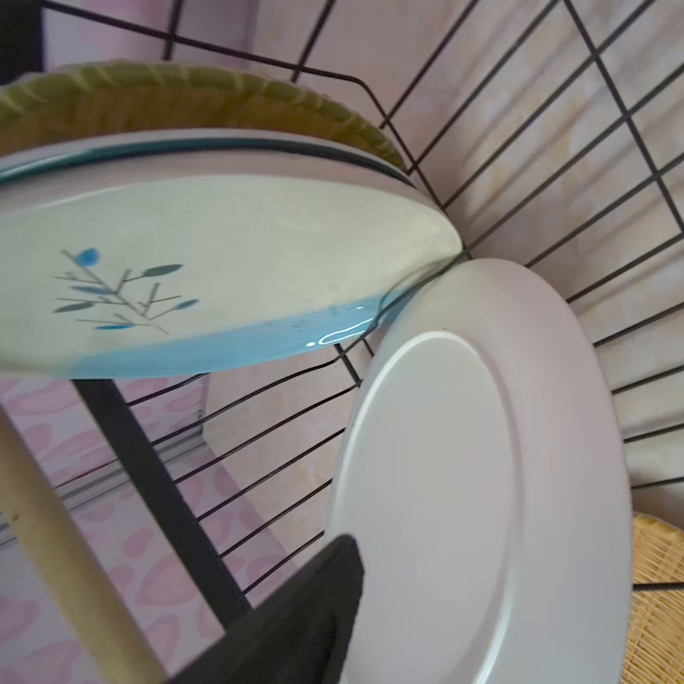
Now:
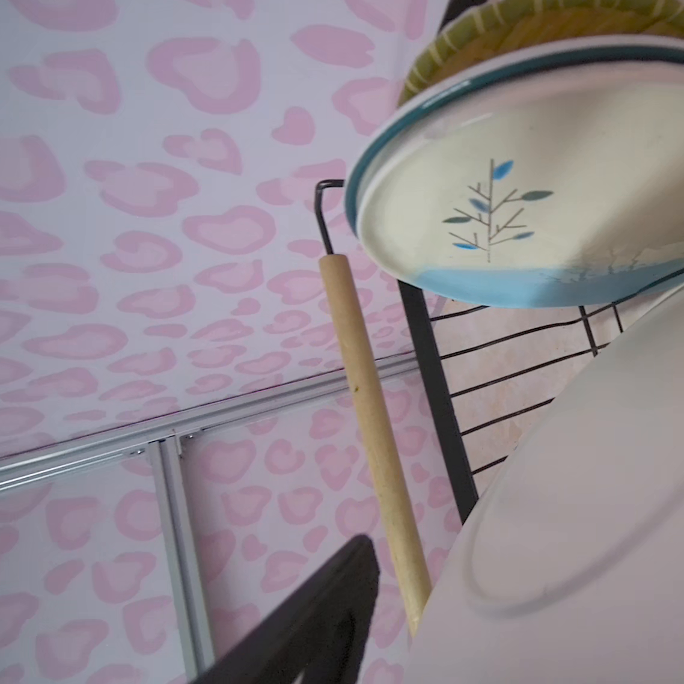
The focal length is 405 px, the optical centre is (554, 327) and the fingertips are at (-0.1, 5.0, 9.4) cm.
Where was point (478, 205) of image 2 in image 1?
[89, 290]
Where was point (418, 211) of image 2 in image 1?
[0, 312]
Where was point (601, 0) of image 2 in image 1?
[165, 80]
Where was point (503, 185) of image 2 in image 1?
[106, 269]
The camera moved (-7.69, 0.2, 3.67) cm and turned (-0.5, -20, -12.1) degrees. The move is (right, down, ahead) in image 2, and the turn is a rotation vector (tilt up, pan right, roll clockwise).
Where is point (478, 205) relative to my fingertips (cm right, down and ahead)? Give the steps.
Same point in image 1: (89, 290)
Lens distortion: small
Corrected for the turn = (89, 290) rotated by (0.5, 20, 12.1) degrees = (342, 236)
Disparity in x = 342 − 478 = -136 px
Pixels from centre = 342 − 554 = -212 px
Depth = (focal length × move right − pixels from centre × move ahead) / disparity = (405 × (-7.69) − (-212) × 3.67) / (-136) = (-3114.45 − (-778.04)) / (-136) = -2336.41 / (-136) = 17.2 cm
Right of the camera ≈ -3.2 cm
Down from the camera ≈ -4.9 cm
Offset = (right, down, depth) − fingertips = (-3.2, -4.9, 17.2) − (-0.1, 5.0, 9.4) = (-3.1, -9.9, 7.8) cm
Is that point where the fingertips would close? no
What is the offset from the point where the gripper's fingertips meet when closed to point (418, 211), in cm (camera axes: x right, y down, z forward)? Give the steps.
Same point in image 1: (0, 312)
Lens distortion: small
Corrected for the turn = (0, 312) rotated by (0.5, 20, 12.1) degrees = (292, 243)
Disparity in x = 292 − 418 = -126 px
Pixels from centre = 292 − 554 = -262 px
Depth = (focal length × move right − pixels from centre × move ahead) / disparity = (405 × (-7.69) − (-262) × 3.67) / (-126) = (-3114.45 − (-961.54)) / (-126) = -2152.91 / (-126) = 17.1 cm
Right of the camera ≈ -5.8 cm
Down from the camera ≈ -4.6 cm
Offset = (right, down, depth) − fingertips = (-5.8, -4.6, 17.1) − (-0.1, 5.0, 9.4) = (-5.7, -9.6, 7.7) cm
Is that point where the fingertips would close? no
